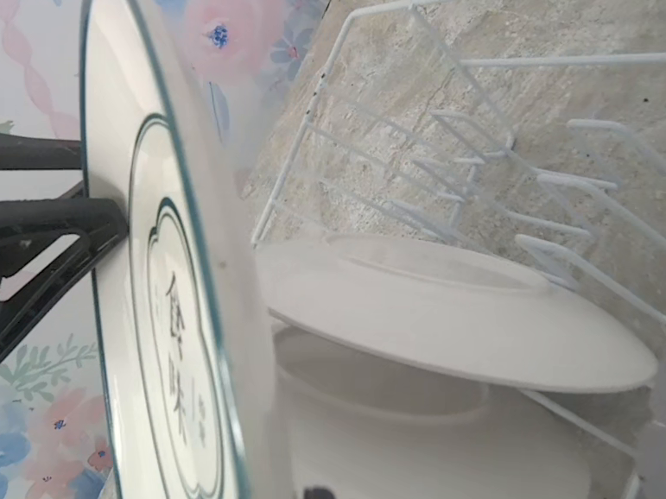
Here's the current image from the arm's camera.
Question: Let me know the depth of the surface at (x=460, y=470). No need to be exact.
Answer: 21 cm from the camera.

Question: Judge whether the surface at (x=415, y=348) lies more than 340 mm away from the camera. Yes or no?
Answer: No

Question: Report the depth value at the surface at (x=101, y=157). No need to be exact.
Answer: The surface at (x=101, y=157) sits about 19 cm away.

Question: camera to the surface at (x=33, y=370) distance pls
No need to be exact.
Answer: Roughly 68 cm from the viewpoint.

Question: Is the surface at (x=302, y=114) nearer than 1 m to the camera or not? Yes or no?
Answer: Yes

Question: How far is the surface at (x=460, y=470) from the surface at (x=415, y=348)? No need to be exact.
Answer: Just about 5 cm.

